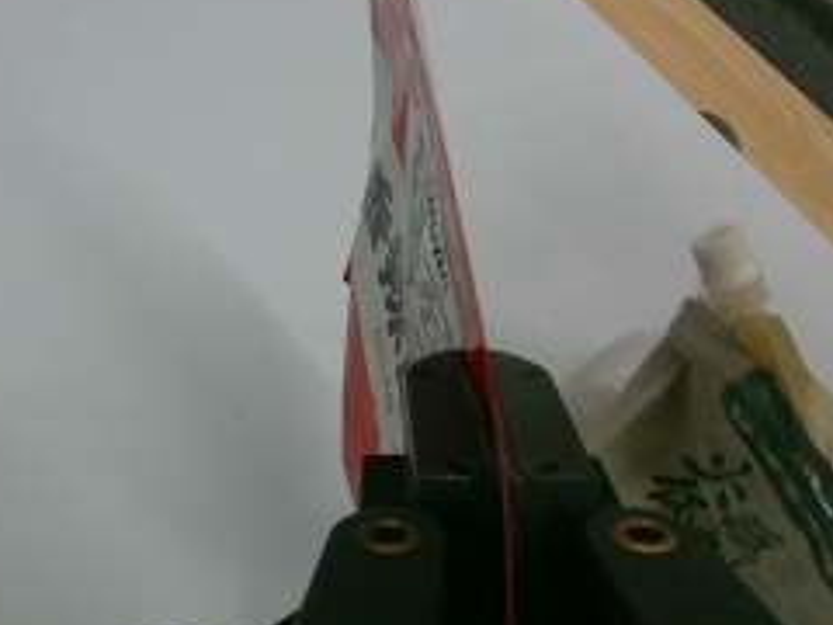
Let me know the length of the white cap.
2.9 cm.
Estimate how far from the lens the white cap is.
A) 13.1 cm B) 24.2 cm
B
